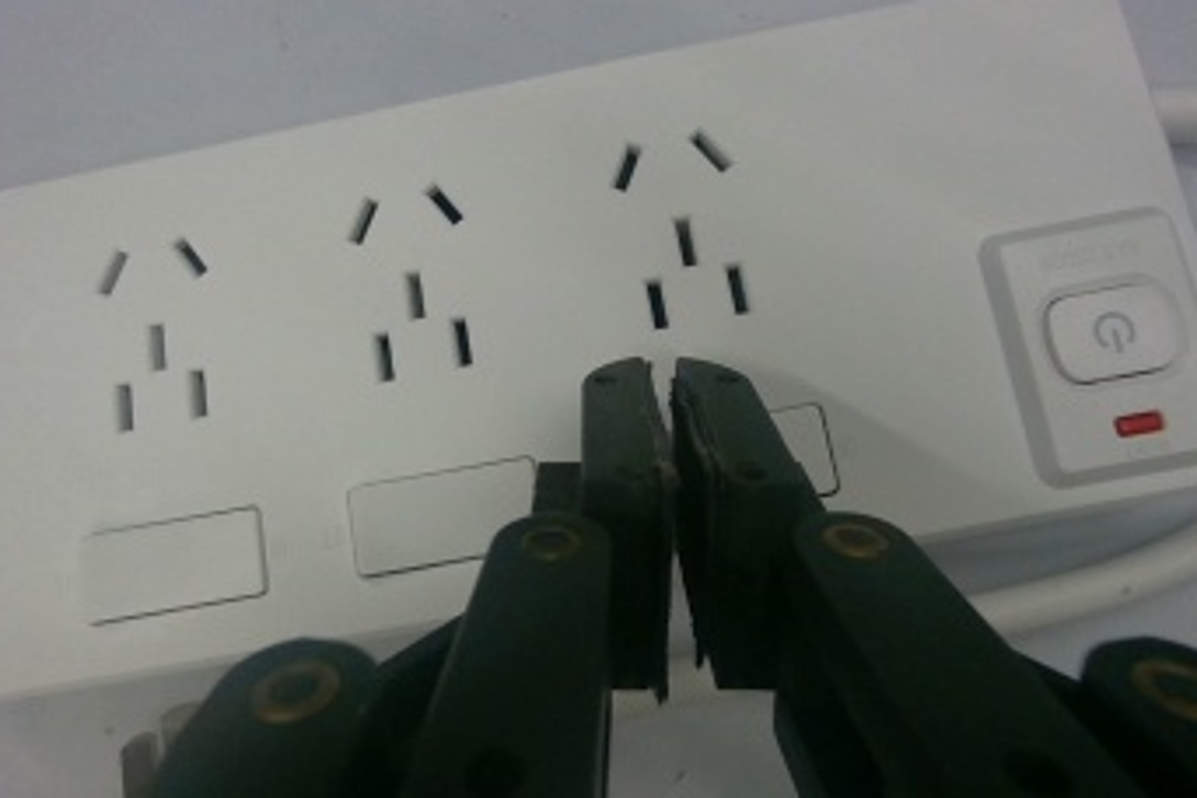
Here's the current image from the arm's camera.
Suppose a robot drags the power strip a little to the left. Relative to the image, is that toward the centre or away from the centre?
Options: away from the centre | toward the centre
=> away from the centre
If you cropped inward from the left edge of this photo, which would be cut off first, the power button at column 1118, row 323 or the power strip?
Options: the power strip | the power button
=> the power strip
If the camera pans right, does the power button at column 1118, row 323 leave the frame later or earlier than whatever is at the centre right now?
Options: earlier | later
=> later
